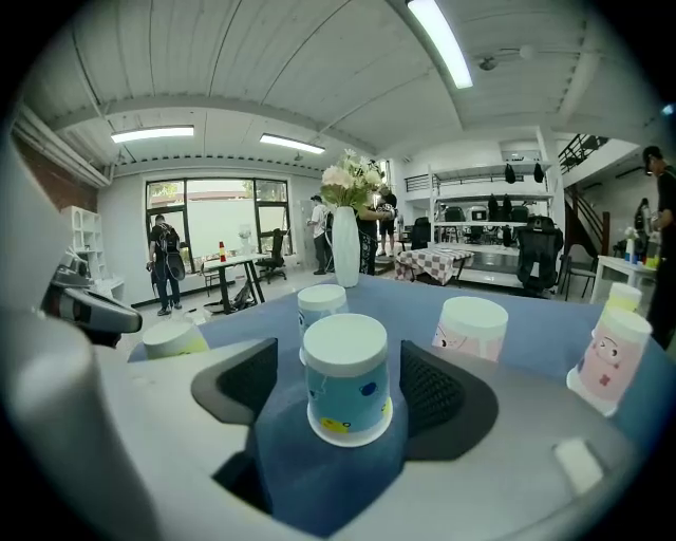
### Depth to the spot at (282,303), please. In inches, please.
13.7 in, roughly.

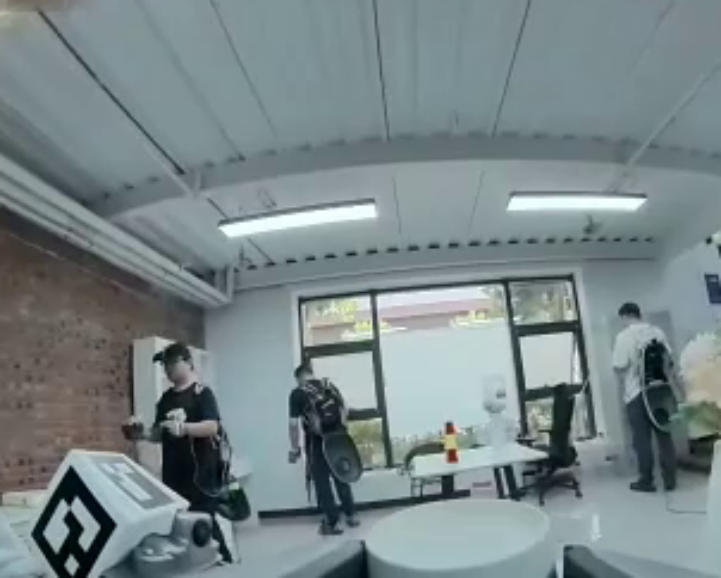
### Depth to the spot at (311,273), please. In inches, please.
173.7 in, roughly.

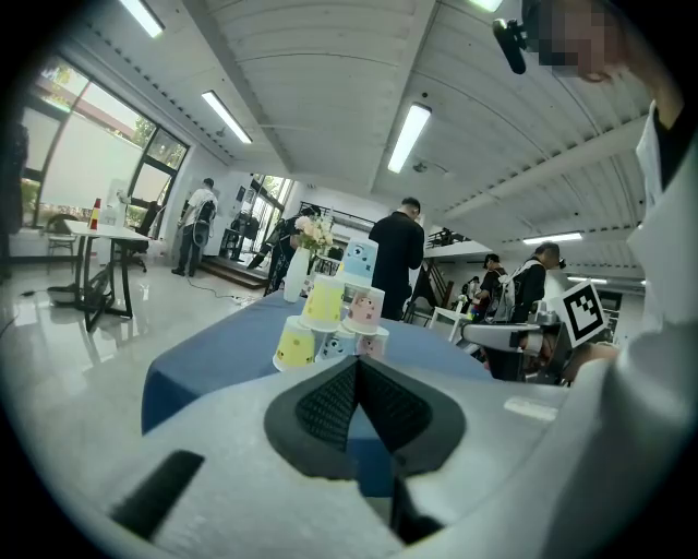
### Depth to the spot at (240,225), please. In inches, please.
177.4 in, roughly.

